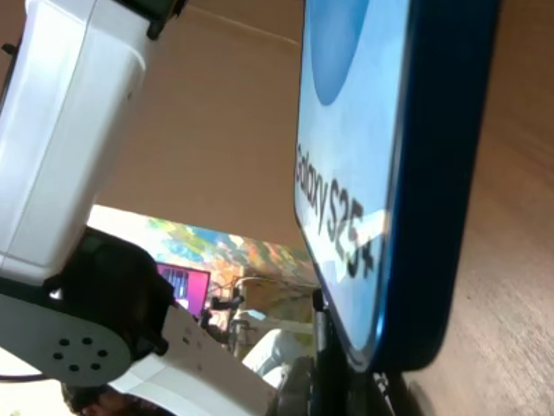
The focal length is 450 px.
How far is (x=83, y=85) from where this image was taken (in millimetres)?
247

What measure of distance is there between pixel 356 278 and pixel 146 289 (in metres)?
0.324

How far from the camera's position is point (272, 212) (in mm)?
921

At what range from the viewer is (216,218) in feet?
3.028

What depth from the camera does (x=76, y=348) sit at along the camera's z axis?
1.017 ft

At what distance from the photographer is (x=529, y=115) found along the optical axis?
41.4 centimetres

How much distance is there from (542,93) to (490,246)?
0.514 ft

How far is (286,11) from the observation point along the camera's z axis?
0.785 m

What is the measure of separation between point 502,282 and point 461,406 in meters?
0.133

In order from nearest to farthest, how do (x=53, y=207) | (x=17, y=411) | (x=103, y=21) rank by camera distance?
(x=103, y=21) → (x=53, y=207) → (x=17, y=411)

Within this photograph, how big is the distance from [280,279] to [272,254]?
0.473 feet

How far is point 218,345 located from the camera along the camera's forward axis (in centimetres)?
39.9

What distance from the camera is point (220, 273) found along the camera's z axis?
253.1 cm

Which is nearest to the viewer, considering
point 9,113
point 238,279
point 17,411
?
point 9,113

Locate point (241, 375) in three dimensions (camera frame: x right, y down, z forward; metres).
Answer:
(-0.030, 0.148, 0.404)

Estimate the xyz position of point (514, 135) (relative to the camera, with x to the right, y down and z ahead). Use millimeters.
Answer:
(242, -75, 431)

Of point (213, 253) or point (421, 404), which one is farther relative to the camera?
point (213, 253)

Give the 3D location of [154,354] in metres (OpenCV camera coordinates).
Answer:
(-0.086, 0.105, 0.335)

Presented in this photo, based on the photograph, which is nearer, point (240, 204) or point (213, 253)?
point (240, 204)

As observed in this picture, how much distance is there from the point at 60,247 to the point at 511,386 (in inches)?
14.33

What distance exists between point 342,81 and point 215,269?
8.299 feet

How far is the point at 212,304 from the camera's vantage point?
7.703 feet
